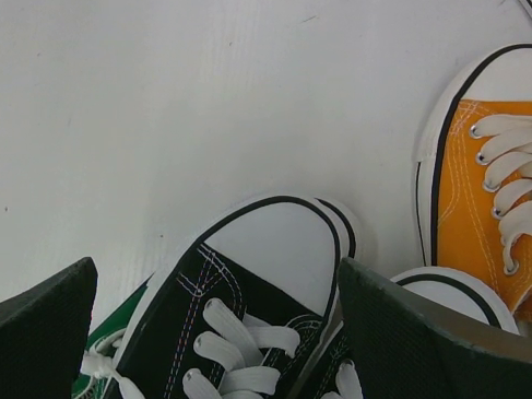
the orange shoe forward separation from the jaw tips along the gripper's axis (centimetres): 9.6
the orange shoe left/right of gripper: right
